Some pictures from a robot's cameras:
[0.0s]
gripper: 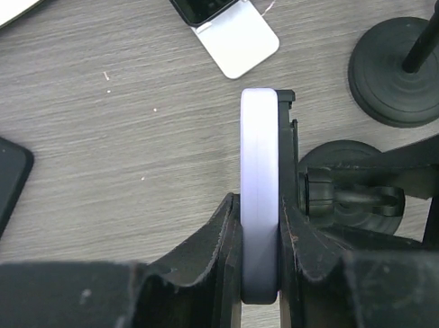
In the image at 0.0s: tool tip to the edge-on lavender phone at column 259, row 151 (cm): 4
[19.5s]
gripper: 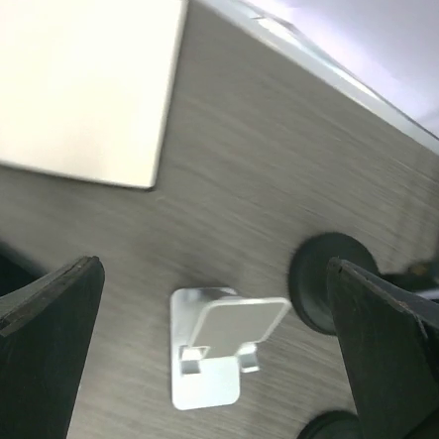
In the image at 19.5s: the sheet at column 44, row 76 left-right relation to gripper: left
